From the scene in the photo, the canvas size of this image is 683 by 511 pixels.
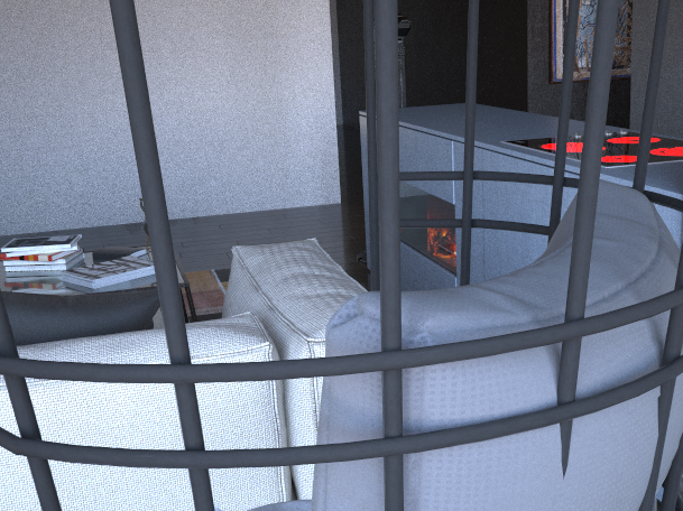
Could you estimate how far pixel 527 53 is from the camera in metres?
7.55

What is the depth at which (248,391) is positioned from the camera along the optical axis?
2.04 m

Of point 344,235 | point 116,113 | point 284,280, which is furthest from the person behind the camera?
point 116,113

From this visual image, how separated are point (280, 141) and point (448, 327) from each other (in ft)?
22.0

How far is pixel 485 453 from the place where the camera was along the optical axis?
610 millimetres

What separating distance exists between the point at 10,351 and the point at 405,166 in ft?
12.8

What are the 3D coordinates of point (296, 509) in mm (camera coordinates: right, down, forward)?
(-51, 287, 1110)

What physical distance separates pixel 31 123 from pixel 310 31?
2.00m

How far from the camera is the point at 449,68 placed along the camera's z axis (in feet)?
30.2

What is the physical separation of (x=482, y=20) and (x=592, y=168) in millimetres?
8051

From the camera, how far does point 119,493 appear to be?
6.48ft

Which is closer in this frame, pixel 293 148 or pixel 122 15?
pixel 122 15

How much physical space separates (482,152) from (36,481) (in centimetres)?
303

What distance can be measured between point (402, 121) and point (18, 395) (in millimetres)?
3925

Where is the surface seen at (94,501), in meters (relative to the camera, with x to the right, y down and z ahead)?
(-0.49, 0.49, 1.96)

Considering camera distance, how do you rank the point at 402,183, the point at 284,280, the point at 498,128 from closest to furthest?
1. the point at 284,280
2. the point at 498,128
3. the point at 402,183

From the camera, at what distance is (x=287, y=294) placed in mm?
2413

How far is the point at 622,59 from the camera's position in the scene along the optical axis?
7.69 meters

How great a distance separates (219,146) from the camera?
712 cm

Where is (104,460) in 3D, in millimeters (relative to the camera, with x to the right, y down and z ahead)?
(-141, 122, 591)

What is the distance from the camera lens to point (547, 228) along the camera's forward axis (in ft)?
3.78

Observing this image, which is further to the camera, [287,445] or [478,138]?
[478,138]

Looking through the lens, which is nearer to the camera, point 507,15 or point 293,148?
point 293,148
